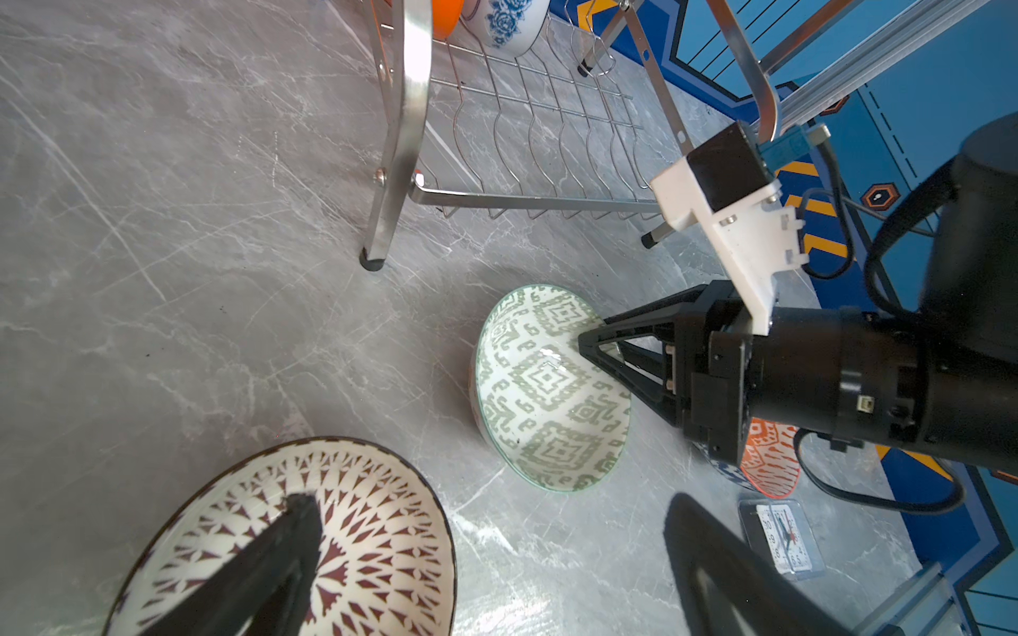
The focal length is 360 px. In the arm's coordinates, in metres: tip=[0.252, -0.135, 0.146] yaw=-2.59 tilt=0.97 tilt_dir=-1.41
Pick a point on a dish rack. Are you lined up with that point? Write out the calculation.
Dish rack: pixel (514, 133)
Where the gripper would land if lowered straight down: (397, 498)
Error right in the picture ≈ 0.097 m
Error up in the picture ≈ 0.303 m
Picture right, in the arm's axes = (cos(yaw), sin(yaw)) = (cos(-2.59), sin(-2.59)) = (-0.852, -0.524)
Picture up, in the arm's axes = (-sin(yaw), cos(yaw)) = (0.524, -0.852)
Move = error right × picture right + error up × picture up = 0.097 × (-0.852, -0.524) + 0.303 × (0.524, -0.852) = (0.076, -0.309) m
Goal = tip + move = (0.252, -0.135) + (0.076, -0.309) = (0.328, -0.444) m
Length of the move = √(0.076² + (-0.309)²) = 0.318 m
Lined up (within 0.02 m)? 0.318 ≥ 0.02, so no
